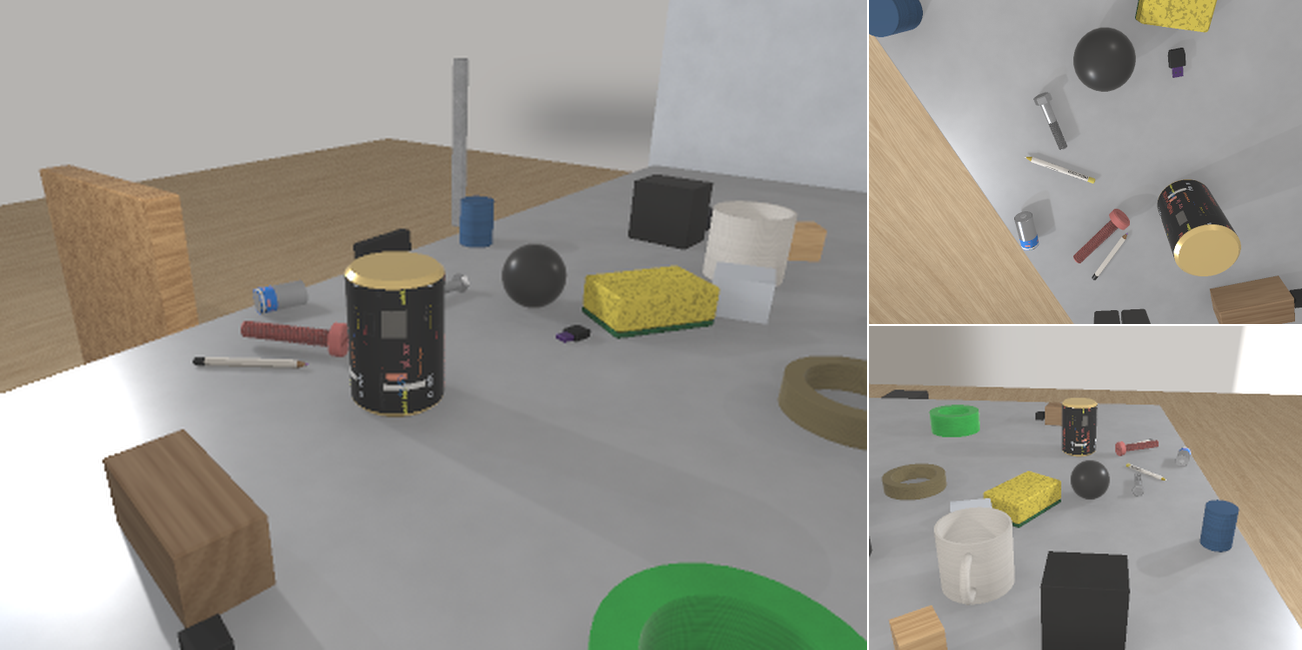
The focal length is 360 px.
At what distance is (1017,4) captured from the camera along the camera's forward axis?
15.42 inches

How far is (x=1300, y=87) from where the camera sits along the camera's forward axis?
0.436 meters

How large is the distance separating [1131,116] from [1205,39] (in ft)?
0.393

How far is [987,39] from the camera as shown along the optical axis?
407 millimetres

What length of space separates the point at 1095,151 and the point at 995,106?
0.139 meters

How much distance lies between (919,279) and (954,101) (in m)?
1.452

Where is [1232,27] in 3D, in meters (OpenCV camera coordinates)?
(0.162, -0.149, 0.406)

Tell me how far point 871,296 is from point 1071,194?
1631 mm

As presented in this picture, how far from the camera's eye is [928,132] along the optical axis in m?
1.300

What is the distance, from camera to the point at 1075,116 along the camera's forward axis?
0.449m

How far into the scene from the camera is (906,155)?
4.399ft

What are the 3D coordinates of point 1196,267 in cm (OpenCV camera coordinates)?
(12.7, 12.0, 41.6)

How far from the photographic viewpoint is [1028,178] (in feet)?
1.600

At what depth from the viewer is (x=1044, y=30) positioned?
0.404 m

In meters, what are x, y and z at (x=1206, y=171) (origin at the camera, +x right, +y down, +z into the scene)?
(0.160, 0.012, 0.485)

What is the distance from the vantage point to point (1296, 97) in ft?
1.449
